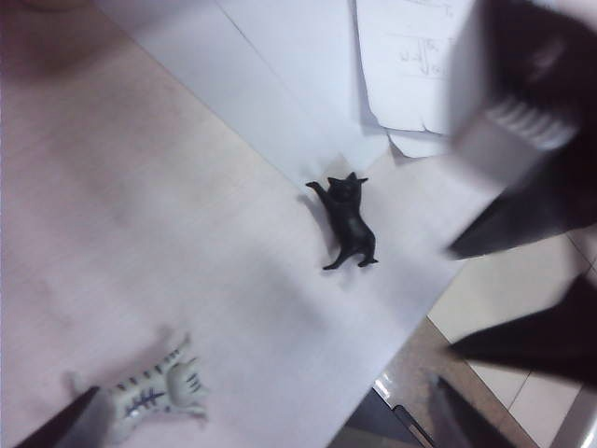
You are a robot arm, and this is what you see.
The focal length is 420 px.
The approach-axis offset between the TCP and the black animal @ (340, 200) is 0.16 metres.
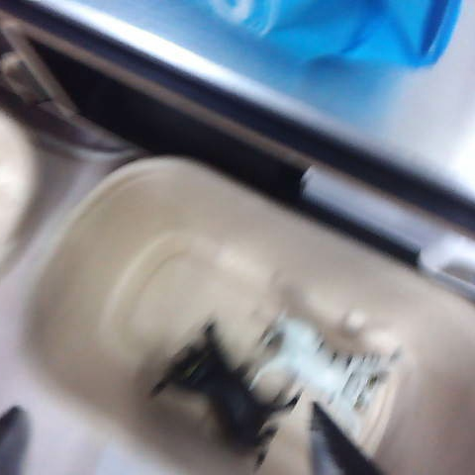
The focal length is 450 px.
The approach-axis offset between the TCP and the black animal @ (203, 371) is 0.08 metres.
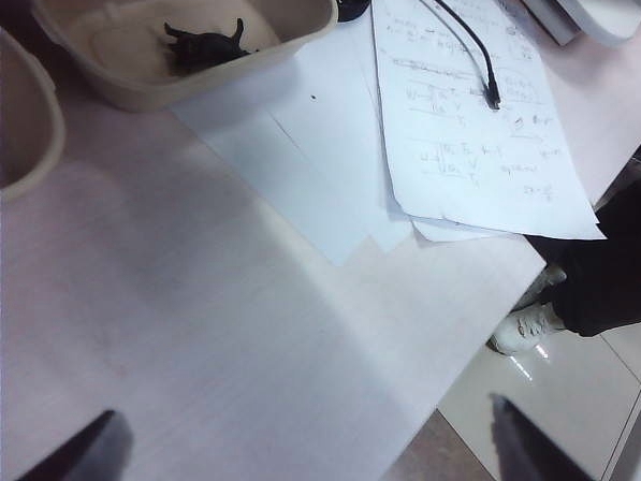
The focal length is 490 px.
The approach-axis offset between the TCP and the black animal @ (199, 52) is 0.27 metres.
